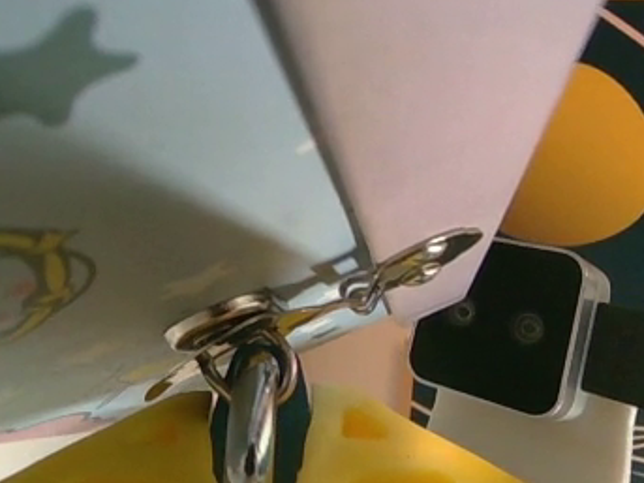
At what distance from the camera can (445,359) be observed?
20.3cm

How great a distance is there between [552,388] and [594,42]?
2.002ft

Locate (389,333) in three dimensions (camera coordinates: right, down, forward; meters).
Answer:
(0.062, 0.085, 0.720)

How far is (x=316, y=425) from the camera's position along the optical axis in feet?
0.273

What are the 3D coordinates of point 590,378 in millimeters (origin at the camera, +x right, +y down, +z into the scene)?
(65, 33, 194)

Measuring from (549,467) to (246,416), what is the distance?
0.147 m

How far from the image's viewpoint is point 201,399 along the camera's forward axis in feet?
0.299

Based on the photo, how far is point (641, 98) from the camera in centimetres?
70.9

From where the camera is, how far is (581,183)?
71.2 cm

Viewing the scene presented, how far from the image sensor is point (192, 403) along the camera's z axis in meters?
0.089

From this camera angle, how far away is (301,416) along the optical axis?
0.285 ft

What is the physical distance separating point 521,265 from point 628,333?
29 millimetres

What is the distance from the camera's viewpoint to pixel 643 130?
0.707m

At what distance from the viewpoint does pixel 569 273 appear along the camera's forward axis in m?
0.192

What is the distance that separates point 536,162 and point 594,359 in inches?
21.74

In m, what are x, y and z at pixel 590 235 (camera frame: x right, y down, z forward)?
(0.244, -0.007, 0.708)
